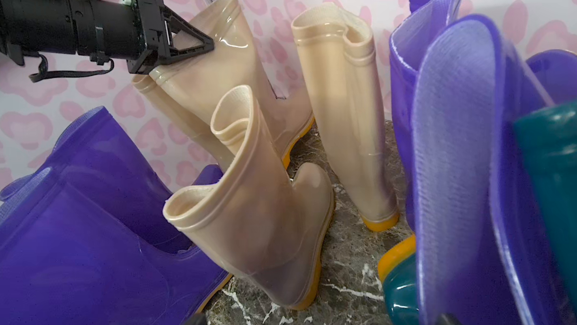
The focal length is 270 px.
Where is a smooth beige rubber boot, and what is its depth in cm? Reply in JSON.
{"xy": [333, 37], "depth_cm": 30.3}
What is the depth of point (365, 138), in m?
0.297
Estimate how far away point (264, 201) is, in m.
0.251
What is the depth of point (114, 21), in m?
0.300
